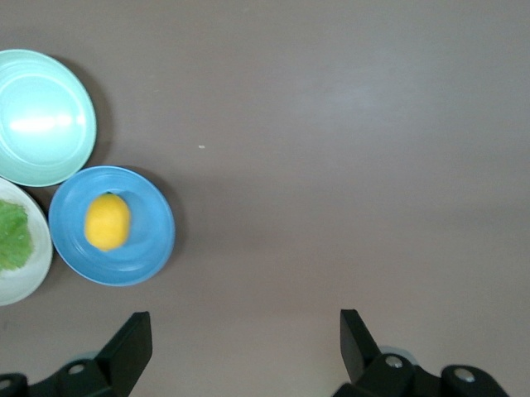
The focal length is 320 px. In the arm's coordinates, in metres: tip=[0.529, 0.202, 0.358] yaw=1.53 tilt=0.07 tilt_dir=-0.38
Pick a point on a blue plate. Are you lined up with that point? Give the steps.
Blue plate: pixel (148, 236)
Going straight down, the gripper lands at: (263, 196)
Offset right in the picture ≈ -0.188 m
Offset up in the picture ≈ -0.064 m
Picture right, in the arm's axes = (cos(yaw), sin(yaw)) = (cos(1.53), sin(1.53)) = (0.041, 0.999)
Picture up, in the arm's axes = (-sin(yaw), cos(yaw)) = (-0.999, 0.041)
Move = offset right · picture right + offset up · picture up = -0.188 · (0.041, 0.999) + (-0.064) · (-0.999, 0.041) = (0.056, -0.190) m
Target = tip + move = (0.529, 0.202) + (0.056, -0.190) = (0.585, 0.012) m
Length of the move = √(0.056² + (-0.190)²) = 0.198 m
Lined up (within 0.02 m)? 0.198 ≥ 0.02, so no
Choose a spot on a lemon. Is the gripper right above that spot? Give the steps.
Lemon: pixel (108, 221)
Going straight down, the gripper lands at: (263, 196)
Offset right in the picture ≈ -0.225 m
Offset up in the picture ≈ -0.024 m
Picture right, in the arm's axes = (cos(yaw), sin(yaw)) = (cos(1.53), sin(1.53)) = (0.041, 0.999)
Picture up, in the arm's axes = (-sin(yaw), cos(yaw)) = (-0.999, 0.041)
Move = offset right · picture right + offset up · picture up = -0.225 · (0.041, 0.999) + (-0.024) · (-0.999, 0.041) = (0.015, -0.226) m
Target = tip + move = (0.529, 0.202) + (0.015, -0.226) = (0.544, -0.024) m
Length of the move = √(0.015² + (-0.226)²) = 0.226 m
Lined up (within 0.02 m)? 0.226 ≥ 0.02, so no
